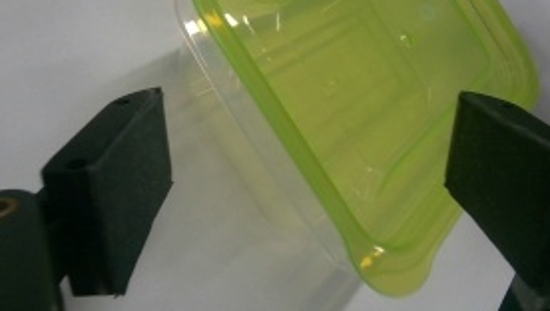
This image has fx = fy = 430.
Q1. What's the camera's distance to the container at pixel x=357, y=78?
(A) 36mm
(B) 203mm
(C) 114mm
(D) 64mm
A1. B

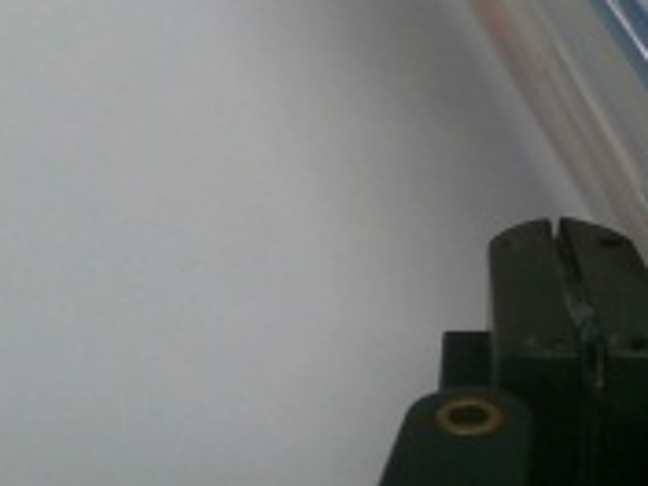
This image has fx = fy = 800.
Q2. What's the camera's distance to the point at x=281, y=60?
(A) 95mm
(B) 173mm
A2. B

